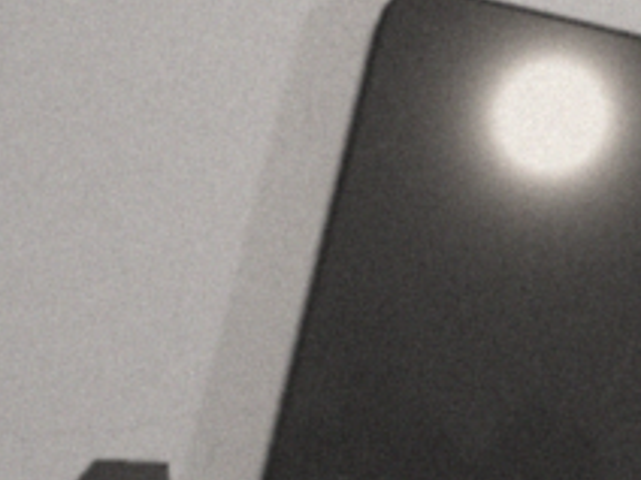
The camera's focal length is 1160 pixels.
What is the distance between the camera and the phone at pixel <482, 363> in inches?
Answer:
8.6 inches.
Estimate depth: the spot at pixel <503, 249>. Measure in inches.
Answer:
8.7 inches.
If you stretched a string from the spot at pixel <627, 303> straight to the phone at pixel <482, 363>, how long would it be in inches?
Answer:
1.2 inches.
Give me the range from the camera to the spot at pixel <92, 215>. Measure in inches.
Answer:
9.1 inches.
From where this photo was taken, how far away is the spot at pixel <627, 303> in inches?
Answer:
8.6 inches.
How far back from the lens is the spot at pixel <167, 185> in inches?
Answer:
9.1 inches.
